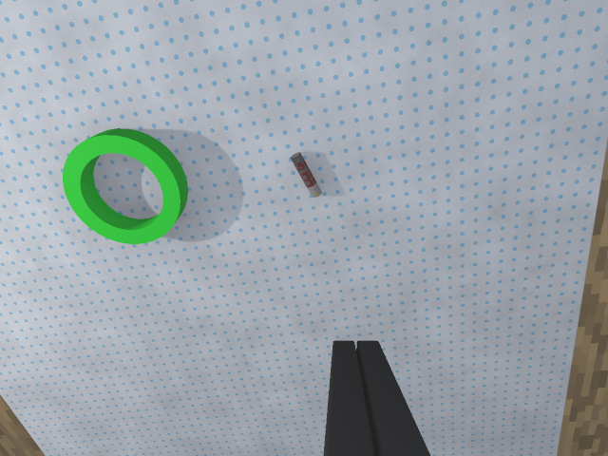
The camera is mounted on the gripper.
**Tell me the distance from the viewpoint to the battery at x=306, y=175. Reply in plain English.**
The range from the camera to the battery at x=306, y=175 is 0.370 m.

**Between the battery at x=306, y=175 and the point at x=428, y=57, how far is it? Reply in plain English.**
The distance from the point at x=428, y=57 to the battery at x=306, y=175 is 0.141 m.

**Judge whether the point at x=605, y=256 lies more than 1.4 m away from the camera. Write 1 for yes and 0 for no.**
0

